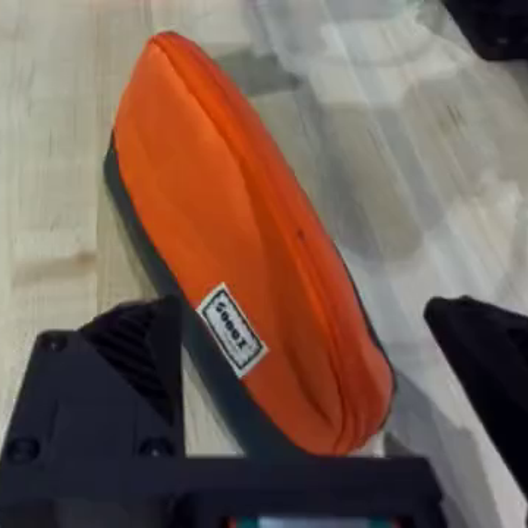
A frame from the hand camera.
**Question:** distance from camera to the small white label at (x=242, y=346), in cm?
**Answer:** 22.6 cm

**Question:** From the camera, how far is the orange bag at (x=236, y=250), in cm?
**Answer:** 21.6 cm

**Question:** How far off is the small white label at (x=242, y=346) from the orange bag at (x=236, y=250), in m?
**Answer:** 0.042 m

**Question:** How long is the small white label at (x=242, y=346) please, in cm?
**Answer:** 3.6 cm

